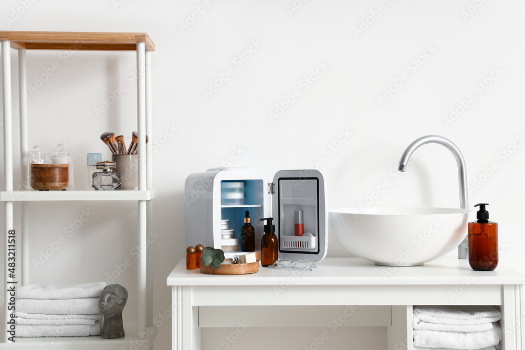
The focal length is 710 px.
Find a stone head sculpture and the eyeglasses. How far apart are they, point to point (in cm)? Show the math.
Stone head sculpture: at (112, 310), depth ≈ 204.9 cm
Eyeglasses: at (293, 264), depth ≈ 205.7 cm
Gap in the image plane ≈ 54.1 cm
Depth gap = 205.7 − 204.9 = 0.8 cm
Total distance = √(gap in the image plane² + depth gap²) = √(54.1² + 0.8²) = 54.1 cm
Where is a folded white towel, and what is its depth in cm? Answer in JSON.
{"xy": [60, 291], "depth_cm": 206.6}
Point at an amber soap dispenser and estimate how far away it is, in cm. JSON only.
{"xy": [483, 241], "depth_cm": 200.1}
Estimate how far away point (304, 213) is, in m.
2.13
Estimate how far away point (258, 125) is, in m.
2.32
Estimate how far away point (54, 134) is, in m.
2.31
